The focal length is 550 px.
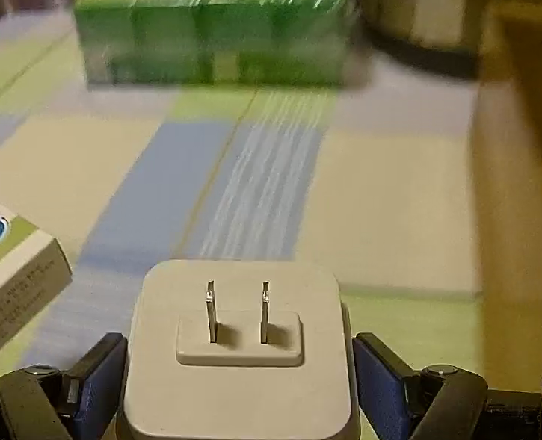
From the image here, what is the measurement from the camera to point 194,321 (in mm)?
123

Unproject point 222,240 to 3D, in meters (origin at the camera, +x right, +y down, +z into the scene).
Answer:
(-0.032, 0.014, 0.373)

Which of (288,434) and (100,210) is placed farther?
(100,210)

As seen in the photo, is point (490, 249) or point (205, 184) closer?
point (490, 249)

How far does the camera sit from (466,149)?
1.437 ft

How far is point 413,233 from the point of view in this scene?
14.59 inches

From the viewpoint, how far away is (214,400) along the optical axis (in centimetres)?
11.1

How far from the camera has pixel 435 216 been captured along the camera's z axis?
1.255 feet

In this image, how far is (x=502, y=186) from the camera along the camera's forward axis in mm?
276

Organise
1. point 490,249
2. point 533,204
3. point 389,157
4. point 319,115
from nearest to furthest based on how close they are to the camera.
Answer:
point 533,204, point 490,249, point 389,157, point 319,115

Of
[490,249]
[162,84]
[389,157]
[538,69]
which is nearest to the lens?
[490,249]

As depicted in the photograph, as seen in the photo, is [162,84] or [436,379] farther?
[162,84]

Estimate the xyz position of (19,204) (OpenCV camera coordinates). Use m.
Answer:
(-0.197, -0.012, 0.409)

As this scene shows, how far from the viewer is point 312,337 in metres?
0.12

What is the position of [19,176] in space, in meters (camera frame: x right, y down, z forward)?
(-0.210, -0.036, 0.435)

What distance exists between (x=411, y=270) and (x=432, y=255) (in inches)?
0.79

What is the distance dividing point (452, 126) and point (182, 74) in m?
0.26

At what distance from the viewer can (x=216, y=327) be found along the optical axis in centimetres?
12.0

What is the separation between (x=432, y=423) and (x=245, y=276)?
7.0cm

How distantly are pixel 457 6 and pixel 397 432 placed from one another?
0.51m

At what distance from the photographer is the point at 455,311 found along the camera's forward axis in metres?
0.32

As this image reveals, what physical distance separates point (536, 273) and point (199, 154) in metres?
0.31

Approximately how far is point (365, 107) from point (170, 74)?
0.19m
